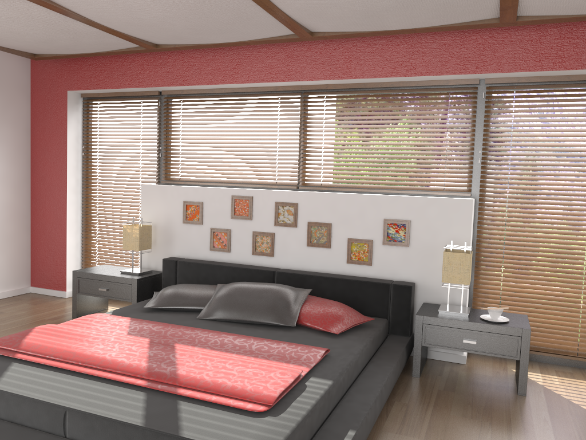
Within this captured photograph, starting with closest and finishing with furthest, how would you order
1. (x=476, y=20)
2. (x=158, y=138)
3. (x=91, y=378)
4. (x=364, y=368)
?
(x=91, y=378)
(x=364, y=368)
(x=476, y=20)
(x=158, y=138)

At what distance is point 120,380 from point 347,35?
278 centimetres

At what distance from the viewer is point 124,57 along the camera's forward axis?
4807 mm

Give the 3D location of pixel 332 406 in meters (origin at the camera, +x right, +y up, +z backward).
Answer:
(0.19, -0.89, -2.43)

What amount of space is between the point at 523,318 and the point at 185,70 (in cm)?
342

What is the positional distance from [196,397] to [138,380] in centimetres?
33

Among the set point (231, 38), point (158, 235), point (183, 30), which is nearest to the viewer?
point (183, 30)

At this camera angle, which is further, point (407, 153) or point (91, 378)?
point (407, 153)

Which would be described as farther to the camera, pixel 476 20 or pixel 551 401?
pixel 476 20

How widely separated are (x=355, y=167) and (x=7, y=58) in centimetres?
360

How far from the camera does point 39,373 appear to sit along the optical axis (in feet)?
8.00

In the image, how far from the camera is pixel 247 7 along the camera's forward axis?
10.5 ft

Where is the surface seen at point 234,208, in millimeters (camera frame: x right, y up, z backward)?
(-497, 95, -4342)

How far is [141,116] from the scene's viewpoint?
500 centimetres

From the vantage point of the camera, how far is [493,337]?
10.5 ft

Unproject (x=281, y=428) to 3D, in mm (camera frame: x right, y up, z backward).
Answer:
(-44, -816, -1984)

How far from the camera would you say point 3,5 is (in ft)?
11.0

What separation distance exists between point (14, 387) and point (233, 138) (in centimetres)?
288

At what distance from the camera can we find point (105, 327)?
313cm

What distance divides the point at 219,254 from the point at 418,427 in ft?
7.58

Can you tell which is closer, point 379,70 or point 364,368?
point 364,368

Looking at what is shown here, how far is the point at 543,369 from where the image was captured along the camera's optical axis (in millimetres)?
3641

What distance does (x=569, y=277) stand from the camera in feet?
12.0
